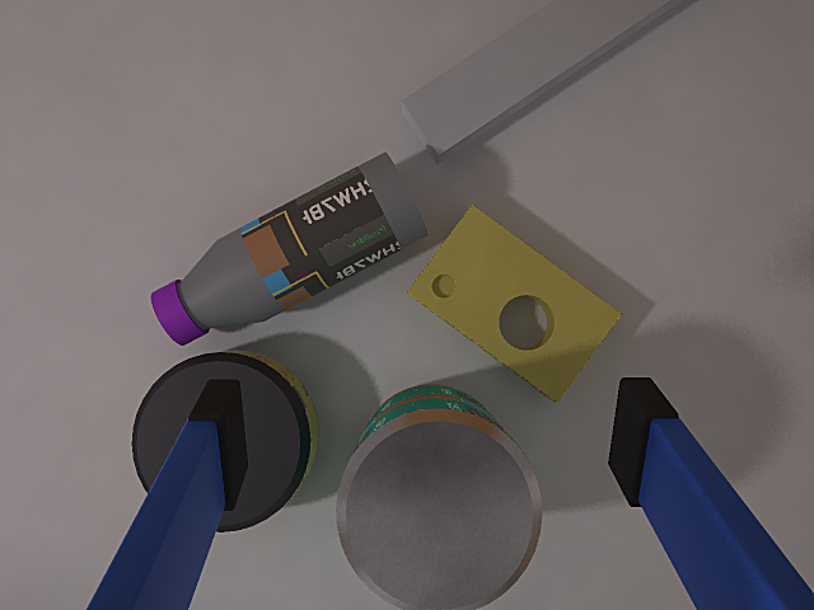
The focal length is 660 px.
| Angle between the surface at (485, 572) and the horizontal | 0 degrees |
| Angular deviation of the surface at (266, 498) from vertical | 89 degrees |
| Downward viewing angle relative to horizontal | 88 degrees |
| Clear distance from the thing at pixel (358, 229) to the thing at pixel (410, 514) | 6 centimetres |
